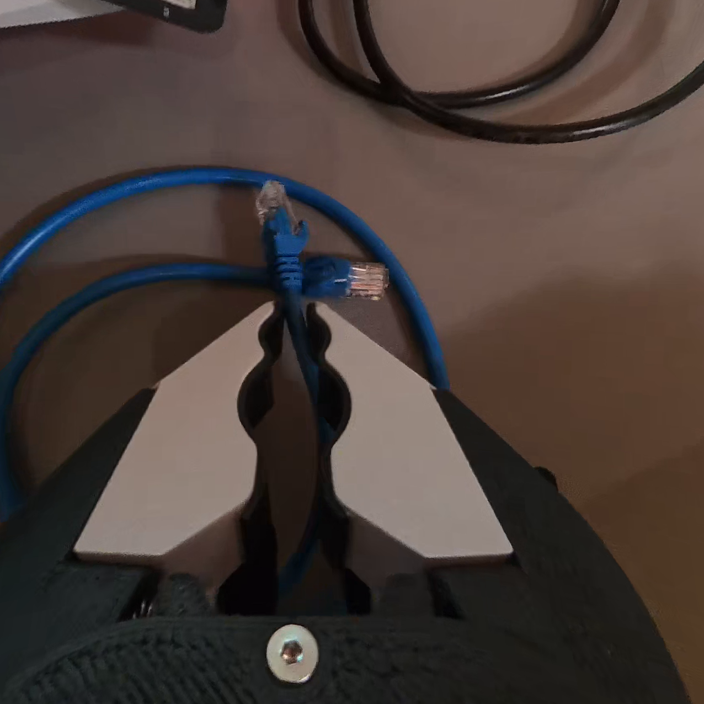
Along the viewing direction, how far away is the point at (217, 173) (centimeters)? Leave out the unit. 16.4
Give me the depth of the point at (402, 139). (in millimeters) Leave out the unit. 180
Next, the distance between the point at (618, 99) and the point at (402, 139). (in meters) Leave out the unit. 0.087
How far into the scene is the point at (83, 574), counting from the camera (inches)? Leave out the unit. 2.3
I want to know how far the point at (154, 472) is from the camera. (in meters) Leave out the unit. 0.074
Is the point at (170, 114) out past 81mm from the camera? Yep.
